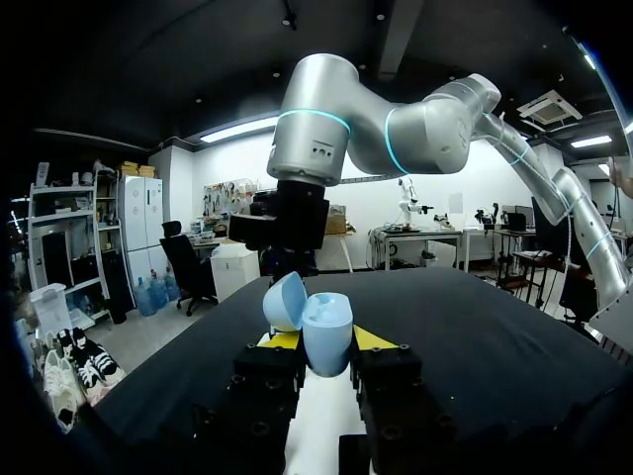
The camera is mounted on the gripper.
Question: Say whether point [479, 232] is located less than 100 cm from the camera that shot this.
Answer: No.

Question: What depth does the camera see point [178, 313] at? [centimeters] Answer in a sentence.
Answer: In this image, the depth of point [178, 313] is roughly 195.7 cm.

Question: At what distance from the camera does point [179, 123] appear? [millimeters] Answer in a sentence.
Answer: Point [179, 123] has a depth from the camera of 2460 mm.

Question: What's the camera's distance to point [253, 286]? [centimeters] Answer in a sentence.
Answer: Looking through the camera, point [253, 286] is about 58.4 cm away.

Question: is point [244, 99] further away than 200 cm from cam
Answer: Yes.

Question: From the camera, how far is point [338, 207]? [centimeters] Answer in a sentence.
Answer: From the lens, point [338, 207] is about 245.7 cm away.

